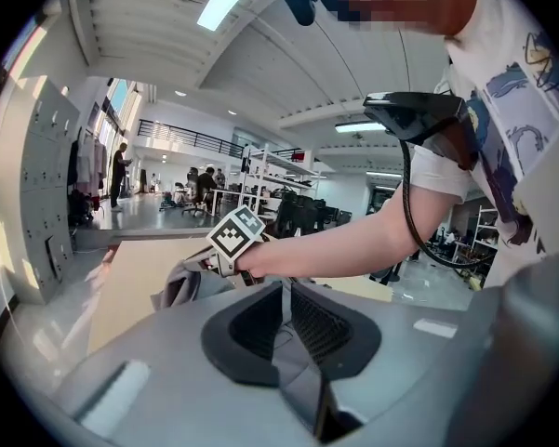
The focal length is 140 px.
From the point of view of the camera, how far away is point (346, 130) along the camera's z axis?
2053mm

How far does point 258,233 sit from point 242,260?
58mm

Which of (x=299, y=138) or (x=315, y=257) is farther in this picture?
(x=299, y=138)

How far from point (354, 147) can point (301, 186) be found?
2016 millimetres

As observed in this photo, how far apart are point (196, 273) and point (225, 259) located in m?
0.115

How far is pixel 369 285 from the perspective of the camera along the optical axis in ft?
1.894

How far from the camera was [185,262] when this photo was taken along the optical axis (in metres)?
0.265

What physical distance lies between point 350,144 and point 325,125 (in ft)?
3.753

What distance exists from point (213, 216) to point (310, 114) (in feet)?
10.995

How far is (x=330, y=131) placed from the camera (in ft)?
9.294

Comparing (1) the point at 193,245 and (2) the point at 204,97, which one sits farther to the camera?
(2) the point at 204,97

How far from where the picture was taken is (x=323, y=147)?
3920 mm

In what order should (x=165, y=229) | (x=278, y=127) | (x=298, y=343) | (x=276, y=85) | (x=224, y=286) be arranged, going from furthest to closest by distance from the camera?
(x=278, y=127) → (x=165, y=229) → (x=276, y=85) → (x=224, y=286) → (x=298, y=343)

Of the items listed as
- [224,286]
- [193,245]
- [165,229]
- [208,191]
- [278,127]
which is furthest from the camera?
[208,191]

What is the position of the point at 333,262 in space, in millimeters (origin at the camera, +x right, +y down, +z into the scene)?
(84, 62, 210)

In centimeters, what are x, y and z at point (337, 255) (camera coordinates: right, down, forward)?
(8.9, 5.0, 20.7)

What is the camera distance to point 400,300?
58.83 inches

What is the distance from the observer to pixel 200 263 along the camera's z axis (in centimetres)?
25.9

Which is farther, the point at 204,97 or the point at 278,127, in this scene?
the point at 278,127

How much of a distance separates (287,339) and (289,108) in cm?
326.4

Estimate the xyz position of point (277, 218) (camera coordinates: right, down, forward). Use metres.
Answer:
(-0.032, -0.077, 2.311)

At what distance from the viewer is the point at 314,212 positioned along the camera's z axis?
1.995 meters

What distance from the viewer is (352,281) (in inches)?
24.30
